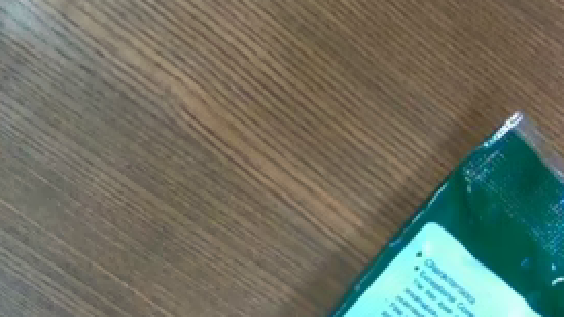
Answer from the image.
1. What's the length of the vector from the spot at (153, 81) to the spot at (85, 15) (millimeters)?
33
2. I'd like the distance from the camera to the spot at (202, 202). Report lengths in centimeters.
23.5
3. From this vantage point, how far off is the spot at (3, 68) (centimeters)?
22.5
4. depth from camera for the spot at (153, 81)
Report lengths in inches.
9.1
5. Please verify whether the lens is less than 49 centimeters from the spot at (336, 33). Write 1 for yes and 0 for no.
1
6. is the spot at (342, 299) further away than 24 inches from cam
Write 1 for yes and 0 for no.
0
